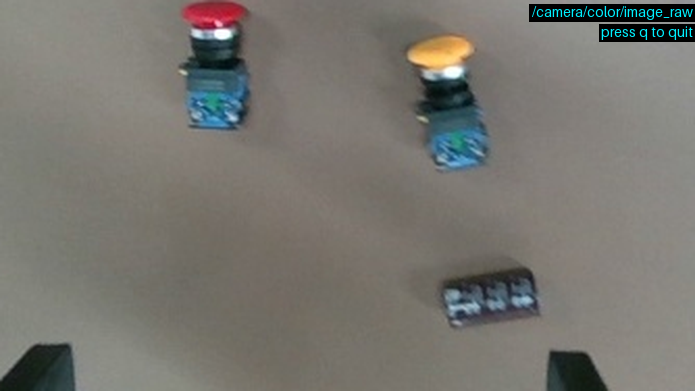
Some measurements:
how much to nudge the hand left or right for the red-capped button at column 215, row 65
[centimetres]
Left: 8.4 cm.
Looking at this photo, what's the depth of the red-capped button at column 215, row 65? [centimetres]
50.4 cm.
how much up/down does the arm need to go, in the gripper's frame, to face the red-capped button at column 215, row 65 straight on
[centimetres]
Up: 2.8 cm.
